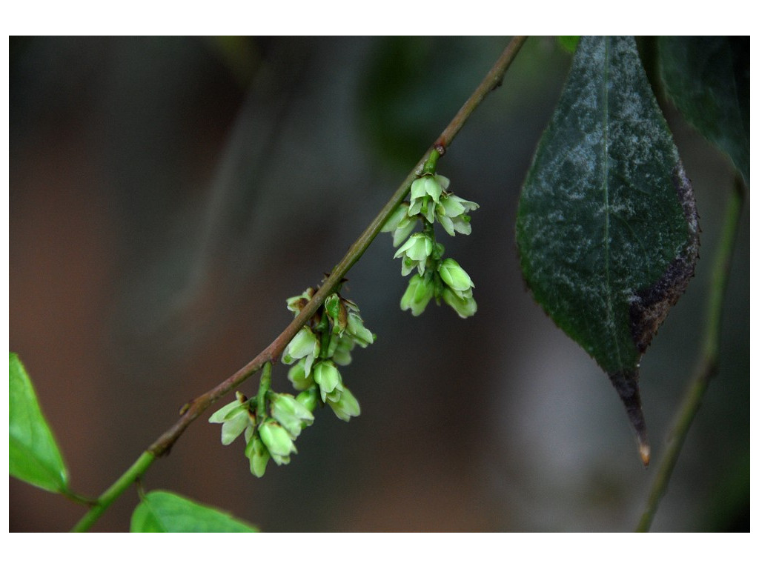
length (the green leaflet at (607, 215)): 3.0 inches.
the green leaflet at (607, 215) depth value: 7.3 inches.
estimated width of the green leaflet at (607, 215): 1.3 inches.
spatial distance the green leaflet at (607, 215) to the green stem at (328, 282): 2.1 inches.
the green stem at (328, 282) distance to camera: 6.8 inches.
